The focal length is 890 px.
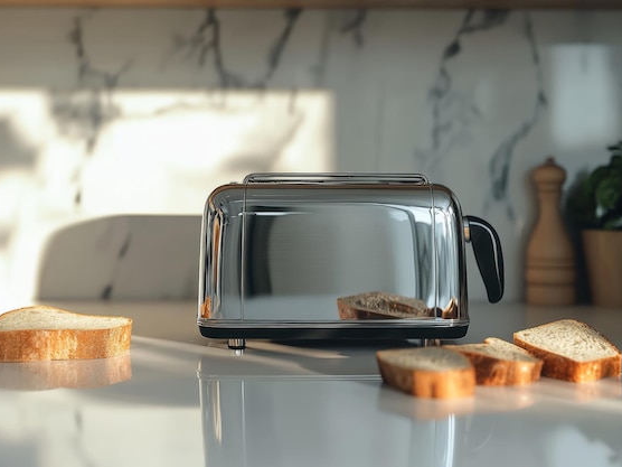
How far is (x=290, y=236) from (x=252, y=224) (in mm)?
46

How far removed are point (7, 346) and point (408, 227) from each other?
475 millimetres

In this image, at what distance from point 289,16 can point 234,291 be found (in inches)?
29.9

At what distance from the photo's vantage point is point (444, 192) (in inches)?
41.8

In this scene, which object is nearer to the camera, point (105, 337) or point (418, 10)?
point (105, 337)

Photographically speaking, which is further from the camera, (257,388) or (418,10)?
(418,10)

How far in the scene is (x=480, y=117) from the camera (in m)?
1.64

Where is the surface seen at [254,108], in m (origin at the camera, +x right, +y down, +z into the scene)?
(-0.10, -0.23, 1.63)

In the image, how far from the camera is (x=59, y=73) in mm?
1618

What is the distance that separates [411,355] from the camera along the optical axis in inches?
34.5

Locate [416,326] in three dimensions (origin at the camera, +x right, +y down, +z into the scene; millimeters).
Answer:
(121, 107, 1024)

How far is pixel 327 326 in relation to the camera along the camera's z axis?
40.4 inches

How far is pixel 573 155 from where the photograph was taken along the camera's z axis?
1.64m

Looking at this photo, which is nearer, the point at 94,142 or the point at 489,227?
the point at 489,227

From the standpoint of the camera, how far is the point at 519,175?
1639mm

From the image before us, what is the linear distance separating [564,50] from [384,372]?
98cm

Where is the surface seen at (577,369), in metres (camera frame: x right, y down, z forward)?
(0.27, 0.14, 0.91)

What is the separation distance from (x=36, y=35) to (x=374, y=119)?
2.05ft

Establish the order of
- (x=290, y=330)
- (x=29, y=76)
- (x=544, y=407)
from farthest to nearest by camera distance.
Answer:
(x=29, y=76)
(x=290, y=330)
(x=544, y=407)

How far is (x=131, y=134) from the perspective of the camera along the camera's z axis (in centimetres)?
163

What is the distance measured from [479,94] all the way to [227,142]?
47 cm

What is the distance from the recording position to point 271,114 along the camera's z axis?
163 cm

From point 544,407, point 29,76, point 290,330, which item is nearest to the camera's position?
point 544,407
